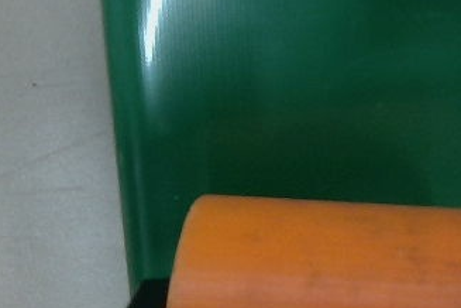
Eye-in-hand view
<question>Is the target, the plain orange cylinder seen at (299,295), left or right of where the fingers are? Reply in plain English.</question>
<answer>It's left for the plain orange cylinder.</answer>
<question>Tell me the distance from the camera to the plain orange cylinder. Reply in plain English.</question>
<answer>It's about 13.1 centimetres away.</answer>
